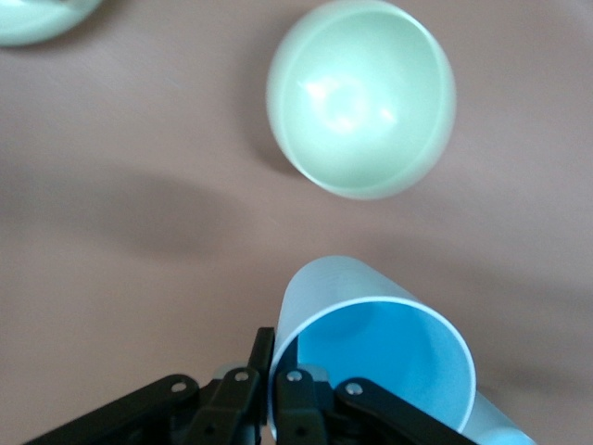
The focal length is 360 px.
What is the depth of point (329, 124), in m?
0.300
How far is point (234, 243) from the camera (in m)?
0.333
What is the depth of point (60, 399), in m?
0.351
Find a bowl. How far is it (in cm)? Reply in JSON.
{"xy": [361, 97], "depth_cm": 29.9}
